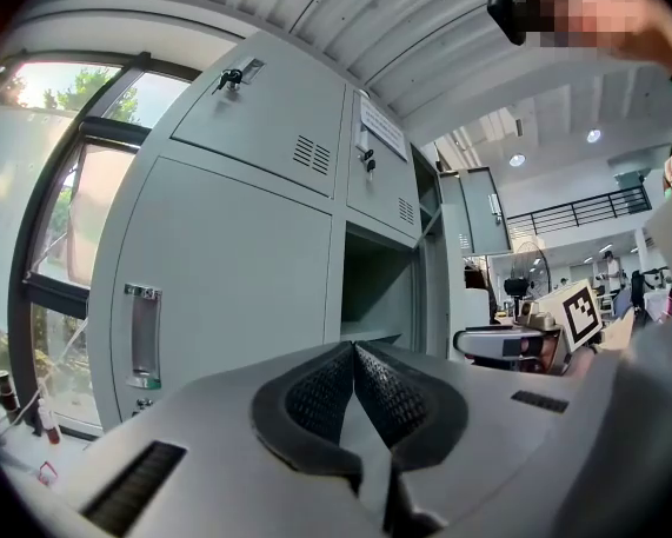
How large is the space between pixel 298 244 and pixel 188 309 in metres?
0.156

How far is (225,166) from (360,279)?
520 mm

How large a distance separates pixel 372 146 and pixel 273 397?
50.4 centimetres

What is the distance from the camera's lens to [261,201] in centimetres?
22.0

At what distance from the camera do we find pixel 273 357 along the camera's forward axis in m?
0.209

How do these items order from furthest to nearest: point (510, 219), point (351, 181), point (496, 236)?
point (510, 219), point (496, 236), point (351, 181)

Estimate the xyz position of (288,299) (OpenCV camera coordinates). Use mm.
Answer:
(-62, 40, 231)

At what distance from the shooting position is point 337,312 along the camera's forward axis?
0.901 ft

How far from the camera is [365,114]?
1.278 feet

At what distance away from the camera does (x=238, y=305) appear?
0.193 m

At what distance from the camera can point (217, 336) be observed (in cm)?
17.5

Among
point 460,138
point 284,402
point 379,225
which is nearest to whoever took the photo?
point 284,402

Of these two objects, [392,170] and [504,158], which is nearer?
[392,170]

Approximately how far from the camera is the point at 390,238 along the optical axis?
0.382 m

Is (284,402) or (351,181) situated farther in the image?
(351,181)

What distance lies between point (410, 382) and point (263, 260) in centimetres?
20.3

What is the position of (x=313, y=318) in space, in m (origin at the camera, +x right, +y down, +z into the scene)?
(-0.032, 0.070, 0.249)

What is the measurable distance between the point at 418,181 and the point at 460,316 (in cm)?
78.5

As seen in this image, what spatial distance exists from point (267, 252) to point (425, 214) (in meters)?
0.684

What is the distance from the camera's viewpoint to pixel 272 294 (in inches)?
8.63

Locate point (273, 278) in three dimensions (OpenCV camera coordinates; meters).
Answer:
(-0.079, 0.012, 0.222)

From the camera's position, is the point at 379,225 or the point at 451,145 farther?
the point at 451,145

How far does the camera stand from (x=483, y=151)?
135.27 inches
